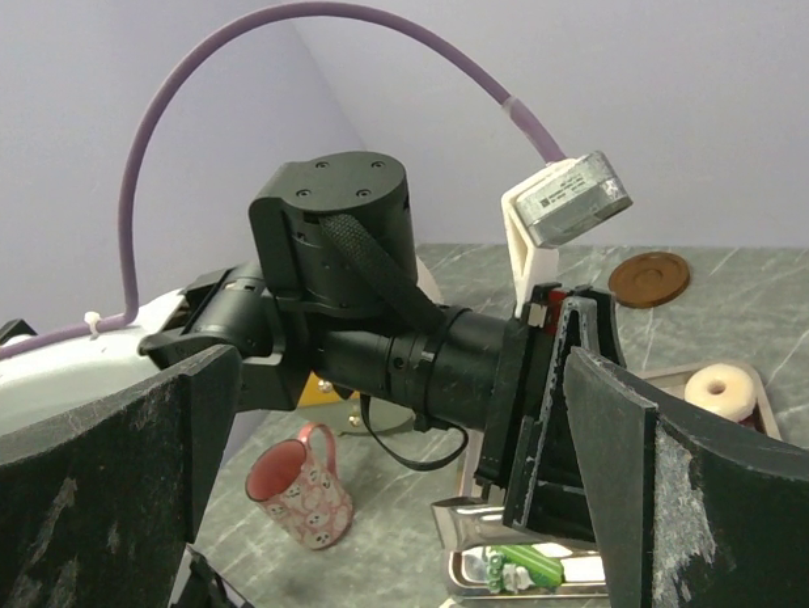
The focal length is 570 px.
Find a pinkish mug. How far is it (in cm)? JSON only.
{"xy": [304, 482], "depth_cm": 66.5}
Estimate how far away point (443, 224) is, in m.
1.15
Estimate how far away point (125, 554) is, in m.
0.09
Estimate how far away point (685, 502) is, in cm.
8.1
